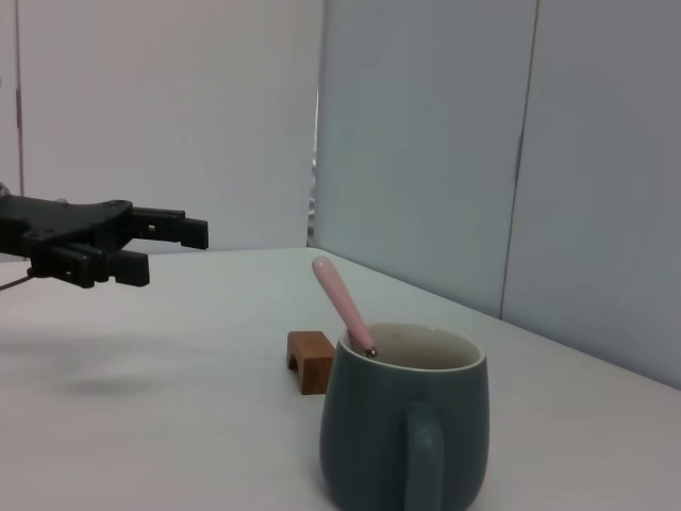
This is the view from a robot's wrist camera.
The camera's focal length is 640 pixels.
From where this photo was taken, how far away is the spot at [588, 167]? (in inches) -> 25 in
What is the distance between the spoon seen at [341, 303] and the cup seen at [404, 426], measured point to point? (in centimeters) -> 8 cm
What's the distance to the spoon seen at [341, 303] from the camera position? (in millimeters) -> 362 mm
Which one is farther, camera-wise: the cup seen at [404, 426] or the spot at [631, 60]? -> The spot at [631, 60]
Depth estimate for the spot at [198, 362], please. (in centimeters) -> 54 cm
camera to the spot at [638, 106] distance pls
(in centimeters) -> 59 cm
